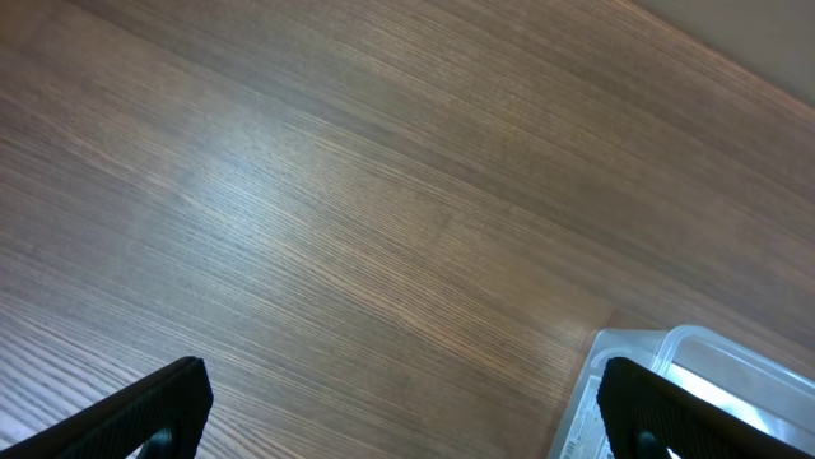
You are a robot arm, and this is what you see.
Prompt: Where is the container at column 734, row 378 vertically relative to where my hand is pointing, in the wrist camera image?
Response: Down: 20.5 cm

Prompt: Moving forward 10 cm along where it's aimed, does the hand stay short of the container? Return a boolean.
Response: True

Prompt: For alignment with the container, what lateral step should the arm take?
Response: Right: 29.0 cm

